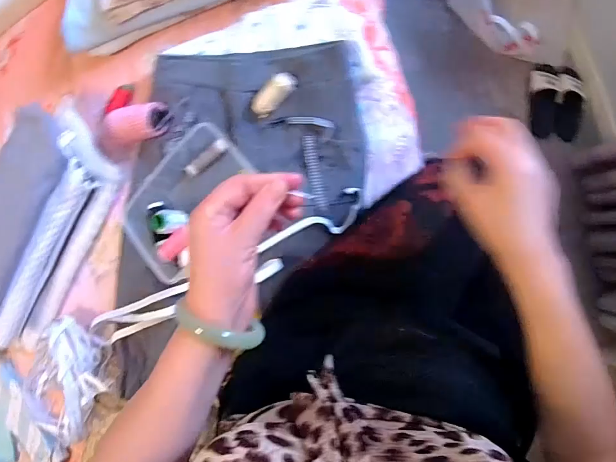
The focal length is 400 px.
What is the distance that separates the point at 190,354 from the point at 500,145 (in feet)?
0.98

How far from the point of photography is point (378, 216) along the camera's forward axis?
466 millimetres

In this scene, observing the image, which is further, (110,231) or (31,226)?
(110,231)

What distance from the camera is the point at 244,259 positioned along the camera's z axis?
28.5 cm

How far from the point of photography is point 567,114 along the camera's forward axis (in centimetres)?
96.5

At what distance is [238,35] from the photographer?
48.8 centimetres

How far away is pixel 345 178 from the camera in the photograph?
18.82 inches

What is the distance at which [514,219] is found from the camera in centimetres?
28.9

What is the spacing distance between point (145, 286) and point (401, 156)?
0.38 meters

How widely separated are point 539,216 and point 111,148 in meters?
0.54

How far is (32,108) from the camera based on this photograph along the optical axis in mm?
442

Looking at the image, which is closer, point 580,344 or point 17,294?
point 580,344

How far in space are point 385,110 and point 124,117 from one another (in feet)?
1.13

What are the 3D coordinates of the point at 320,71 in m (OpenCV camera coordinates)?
(0.011, -0.196, 0.457)

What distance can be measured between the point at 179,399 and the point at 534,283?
302mm

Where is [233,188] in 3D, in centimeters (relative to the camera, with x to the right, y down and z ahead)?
(-5.6, -3.3, 29.4)

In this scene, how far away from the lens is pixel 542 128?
1.01 meters

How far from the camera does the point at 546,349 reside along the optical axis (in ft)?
0.91

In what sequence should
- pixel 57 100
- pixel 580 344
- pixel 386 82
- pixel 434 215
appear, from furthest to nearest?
pixel 57 100
pixel 386 82
pixel 434 215
pixel 580 344

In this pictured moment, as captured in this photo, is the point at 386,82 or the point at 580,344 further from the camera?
the point at 386,82

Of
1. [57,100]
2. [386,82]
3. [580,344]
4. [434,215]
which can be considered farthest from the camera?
[57,100]

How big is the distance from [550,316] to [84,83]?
28.34 inches

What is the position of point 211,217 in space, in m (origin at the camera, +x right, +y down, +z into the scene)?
(-0.072, -0.011, 0.290)
